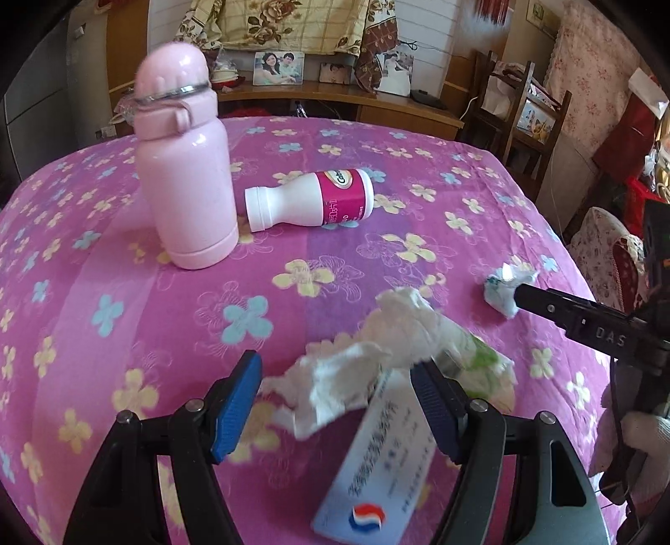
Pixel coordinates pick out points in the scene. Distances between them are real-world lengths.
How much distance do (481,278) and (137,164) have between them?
0.298 meters

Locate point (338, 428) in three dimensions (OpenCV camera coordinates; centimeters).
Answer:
(0.2, 8.0, 13.2)

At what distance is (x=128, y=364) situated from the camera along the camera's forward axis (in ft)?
0.425

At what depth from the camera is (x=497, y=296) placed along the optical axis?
0.188 m

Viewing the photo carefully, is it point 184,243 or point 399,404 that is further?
point 184,243

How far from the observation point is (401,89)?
1081 millimetres

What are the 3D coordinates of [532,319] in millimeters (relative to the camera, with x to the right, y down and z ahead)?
(196, 31, 199)

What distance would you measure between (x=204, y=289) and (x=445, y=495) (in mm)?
218

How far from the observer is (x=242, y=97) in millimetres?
866

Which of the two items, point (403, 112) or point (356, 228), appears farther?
point (403, 112)

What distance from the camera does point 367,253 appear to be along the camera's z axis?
220 mm

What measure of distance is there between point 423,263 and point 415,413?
5.46 inches

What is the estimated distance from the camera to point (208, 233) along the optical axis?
0.168 m

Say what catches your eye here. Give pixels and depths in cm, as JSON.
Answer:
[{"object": "crumpled white tissue", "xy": [356, 360], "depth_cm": 11.9}, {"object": "toothpaste box", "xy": [377, 473], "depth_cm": 10.2}, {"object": "wooden shelf", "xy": [335, 92], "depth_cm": 92.9}, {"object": "pink thermos", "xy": [181, 167], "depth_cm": 12.1}, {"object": "green-white packet", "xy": [481, 364], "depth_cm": 12.8}, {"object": "pink label", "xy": [343, 198], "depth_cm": 20.3}]

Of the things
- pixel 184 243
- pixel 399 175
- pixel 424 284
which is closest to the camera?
pixel 184 243

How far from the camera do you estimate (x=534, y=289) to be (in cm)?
14.6

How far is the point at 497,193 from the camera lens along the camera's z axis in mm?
364

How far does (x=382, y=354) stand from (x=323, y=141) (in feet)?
1.234
